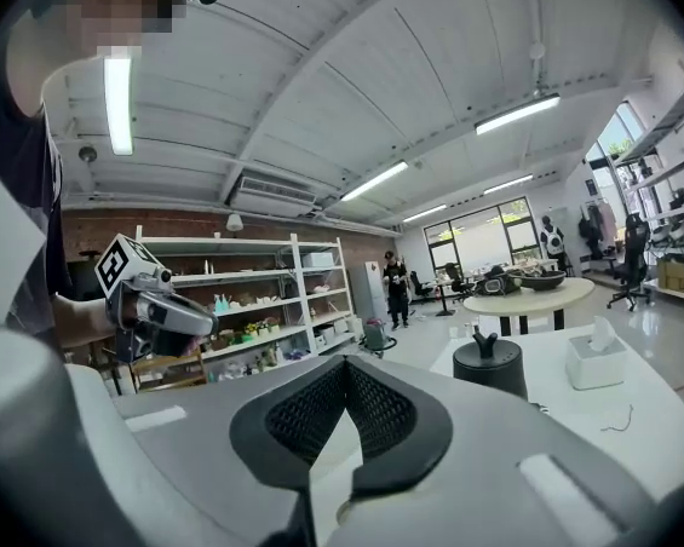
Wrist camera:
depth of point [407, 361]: 7.0 ft
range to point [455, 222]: 15.6 ft
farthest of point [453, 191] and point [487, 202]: point [487, 202]
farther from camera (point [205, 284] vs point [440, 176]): point [440, 176]
